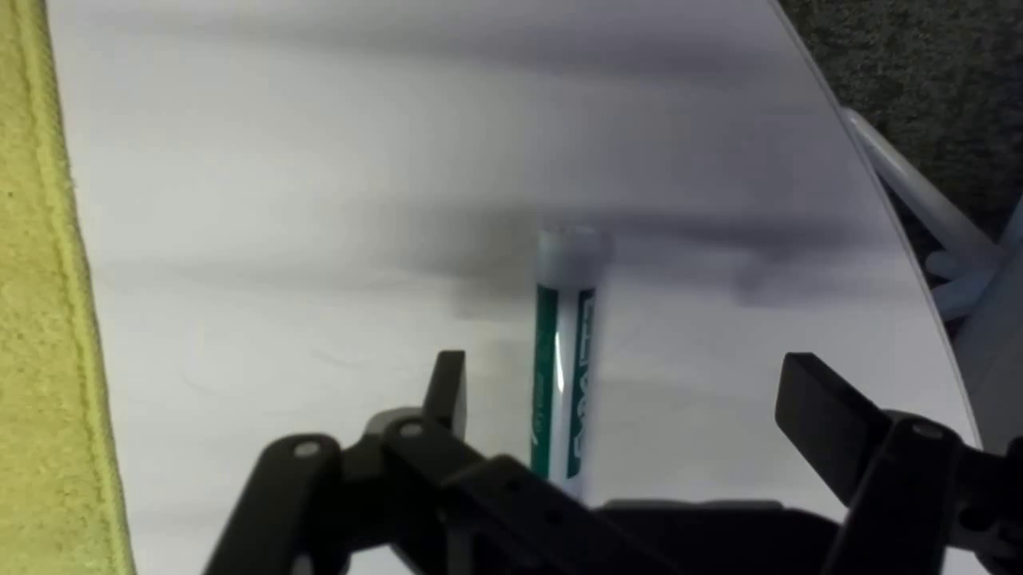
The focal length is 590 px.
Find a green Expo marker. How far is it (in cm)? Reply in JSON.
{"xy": [570, 254], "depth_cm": 19.0}
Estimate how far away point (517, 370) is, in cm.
20.2
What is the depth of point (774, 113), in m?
0.181
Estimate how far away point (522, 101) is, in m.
0.173
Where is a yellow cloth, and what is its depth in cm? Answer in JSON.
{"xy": [61, 508], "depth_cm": 20.3}
